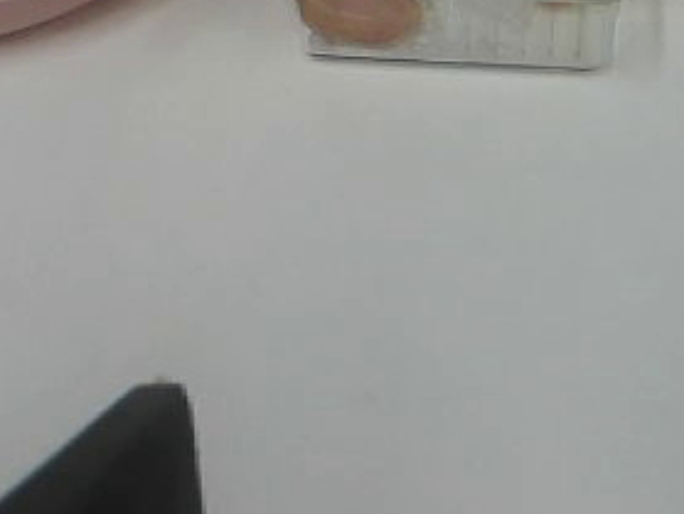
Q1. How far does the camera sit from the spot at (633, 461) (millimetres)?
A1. 375 millimetres.

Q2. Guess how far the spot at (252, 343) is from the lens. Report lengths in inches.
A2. 16.4 inches.

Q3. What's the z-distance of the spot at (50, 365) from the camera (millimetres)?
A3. 421 millimetres.

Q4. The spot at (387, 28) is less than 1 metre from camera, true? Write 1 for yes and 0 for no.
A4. 1

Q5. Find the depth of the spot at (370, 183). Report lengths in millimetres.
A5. 448 millimetres.

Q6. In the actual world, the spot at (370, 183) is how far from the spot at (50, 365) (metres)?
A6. 0.122 metres.

